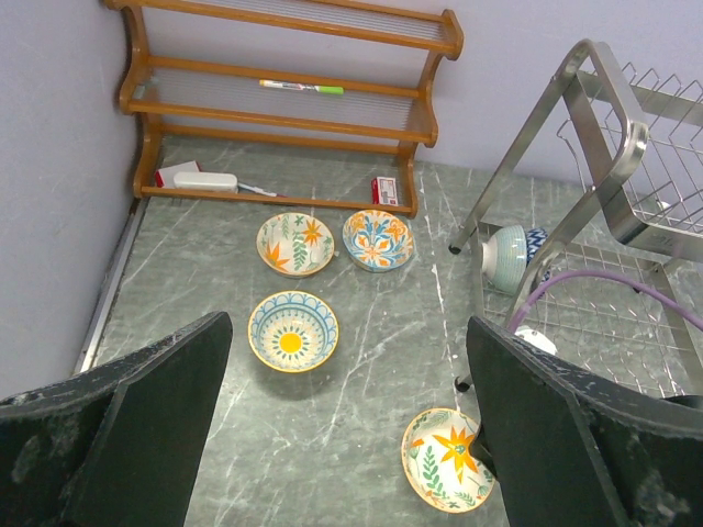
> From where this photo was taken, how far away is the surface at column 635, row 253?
approx. 89 centimetres
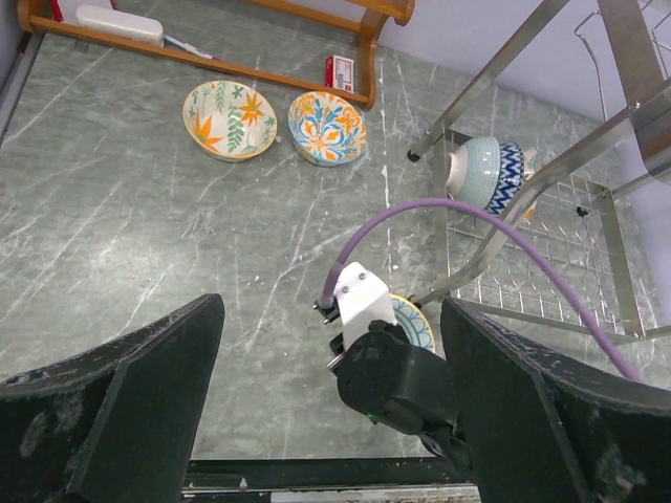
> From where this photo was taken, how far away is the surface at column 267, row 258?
approx. 54 centimetres
